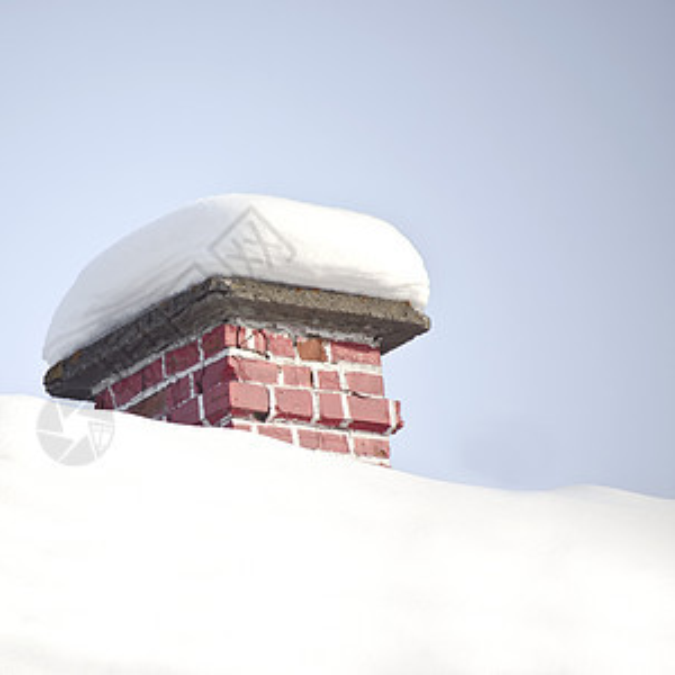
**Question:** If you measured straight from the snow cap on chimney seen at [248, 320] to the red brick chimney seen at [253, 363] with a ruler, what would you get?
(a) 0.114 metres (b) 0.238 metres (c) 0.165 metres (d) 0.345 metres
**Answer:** (a)

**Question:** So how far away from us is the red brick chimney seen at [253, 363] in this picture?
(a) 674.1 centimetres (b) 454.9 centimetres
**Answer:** (b)

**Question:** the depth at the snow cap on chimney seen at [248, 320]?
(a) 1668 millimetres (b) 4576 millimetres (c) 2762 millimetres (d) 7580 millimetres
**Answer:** (b)

